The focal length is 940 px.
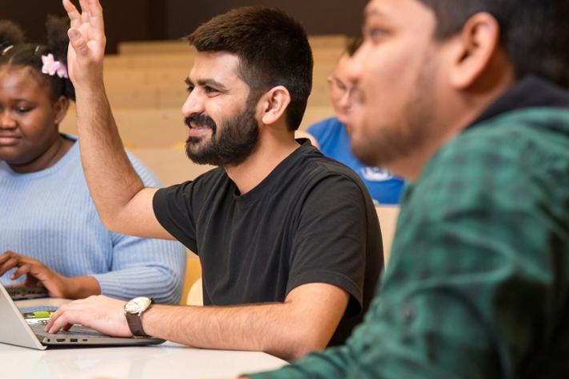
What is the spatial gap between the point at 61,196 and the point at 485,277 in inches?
74.2

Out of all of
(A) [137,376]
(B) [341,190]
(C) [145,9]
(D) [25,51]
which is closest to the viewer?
(A) [137,376]

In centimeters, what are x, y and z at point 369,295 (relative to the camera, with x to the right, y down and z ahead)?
(15, 19, 167)

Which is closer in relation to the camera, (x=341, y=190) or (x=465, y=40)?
(x=465, y=40)

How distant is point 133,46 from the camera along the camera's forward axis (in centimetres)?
723

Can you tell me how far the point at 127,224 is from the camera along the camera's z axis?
1.92m

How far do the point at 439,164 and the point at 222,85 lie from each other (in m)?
1.12

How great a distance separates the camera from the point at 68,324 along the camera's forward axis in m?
1.51

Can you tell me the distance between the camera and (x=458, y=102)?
2.50 ft

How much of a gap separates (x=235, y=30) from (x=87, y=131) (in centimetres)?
35

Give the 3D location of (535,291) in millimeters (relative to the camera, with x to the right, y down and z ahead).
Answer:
(167, 68, 622)

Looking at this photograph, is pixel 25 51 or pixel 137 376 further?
pixel 25 51

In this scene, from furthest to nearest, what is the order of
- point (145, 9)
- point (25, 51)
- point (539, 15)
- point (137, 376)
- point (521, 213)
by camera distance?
1. point (145, 9)
2. point (25, 51)
3. point (137, 376)
4. point (539, 15)
5. point (521, 213)

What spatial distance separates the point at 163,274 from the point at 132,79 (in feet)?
11.8

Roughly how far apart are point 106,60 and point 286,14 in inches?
188

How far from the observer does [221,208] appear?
5.87 ft

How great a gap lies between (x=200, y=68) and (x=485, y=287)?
124cm

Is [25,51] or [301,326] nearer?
[301,326]

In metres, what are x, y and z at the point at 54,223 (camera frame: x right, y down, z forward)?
(-0.57, 0.08, 2.32)

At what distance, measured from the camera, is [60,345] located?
141cm

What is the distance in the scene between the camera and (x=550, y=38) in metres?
0.76

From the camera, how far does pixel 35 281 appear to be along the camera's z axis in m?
2.08

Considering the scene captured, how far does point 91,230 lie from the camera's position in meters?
2.30
